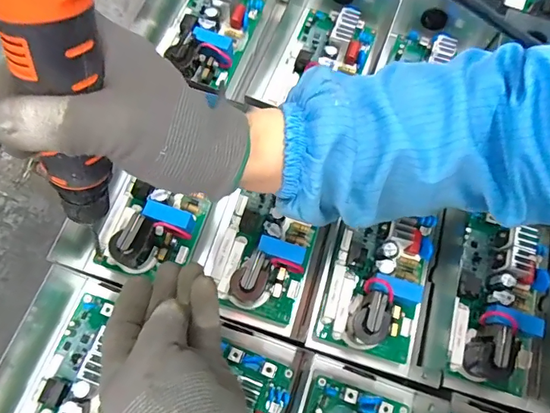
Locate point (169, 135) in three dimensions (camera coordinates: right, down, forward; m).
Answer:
(-0.055, -0.037, 0.223)

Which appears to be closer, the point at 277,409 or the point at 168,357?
the point at 168,357

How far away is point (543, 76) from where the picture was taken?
0.237 m

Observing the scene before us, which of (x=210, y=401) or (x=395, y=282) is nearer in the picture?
(x=210, y=401)

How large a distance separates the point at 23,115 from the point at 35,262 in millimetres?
262

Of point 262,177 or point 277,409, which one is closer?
point 262,177

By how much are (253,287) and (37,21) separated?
9.47 inches

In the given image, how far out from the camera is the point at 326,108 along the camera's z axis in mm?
238

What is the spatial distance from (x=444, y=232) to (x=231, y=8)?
0.328 metres

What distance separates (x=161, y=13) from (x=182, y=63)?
0.112 metres

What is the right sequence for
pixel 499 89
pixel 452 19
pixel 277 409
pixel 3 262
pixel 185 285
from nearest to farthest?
1. pixel 499 89
2. pixel 185 285
3. pixel 277 409
4. pixel 3 262
5. pixel 452 19

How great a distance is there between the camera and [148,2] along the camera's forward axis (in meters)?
0.483

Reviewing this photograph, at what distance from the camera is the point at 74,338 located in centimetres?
36.6

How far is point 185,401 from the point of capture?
223 mm

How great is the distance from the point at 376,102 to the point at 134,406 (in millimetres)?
219

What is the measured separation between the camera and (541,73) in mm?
237

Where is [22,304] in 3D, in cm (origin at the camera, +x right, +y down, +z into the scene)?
(-23.5, 9.1, 39.3)

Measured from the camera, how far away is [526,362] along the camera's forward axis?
14.61 inches

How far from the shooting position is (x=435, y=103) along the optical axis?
26.0 cm

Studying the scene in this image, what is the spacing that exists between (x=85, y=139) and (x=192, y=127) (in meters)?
0.054

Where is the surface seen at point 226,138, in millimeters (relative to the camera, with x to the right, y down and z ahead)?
(-28, -38, 241)

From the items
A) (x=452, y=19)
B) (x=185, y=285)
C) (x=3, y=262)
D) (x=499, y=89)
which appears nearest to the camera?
(x=499, y=89)

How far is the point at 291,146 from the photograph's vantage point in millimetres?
254
